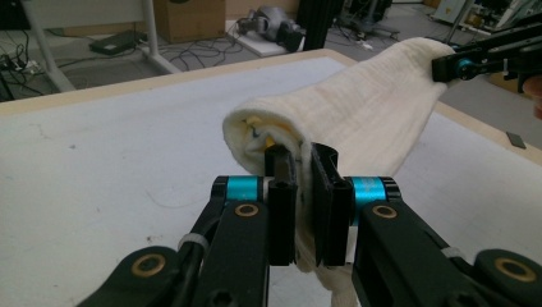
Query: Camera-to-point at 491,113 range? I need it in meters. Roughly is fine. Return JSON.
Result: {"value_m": 2.1}
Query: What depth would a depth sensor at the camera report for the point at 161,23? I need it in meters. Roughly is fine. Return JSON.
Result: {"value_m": 2.2}
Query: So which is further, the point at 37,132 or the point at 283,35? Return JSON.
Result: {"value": "point at 283,35"}
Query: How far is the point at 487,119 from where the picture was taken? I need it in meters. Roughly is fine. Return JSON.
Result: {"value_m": 2.0}
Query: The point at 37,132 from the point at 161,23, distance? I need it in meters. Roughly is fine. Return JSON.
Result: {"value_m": 2.3}
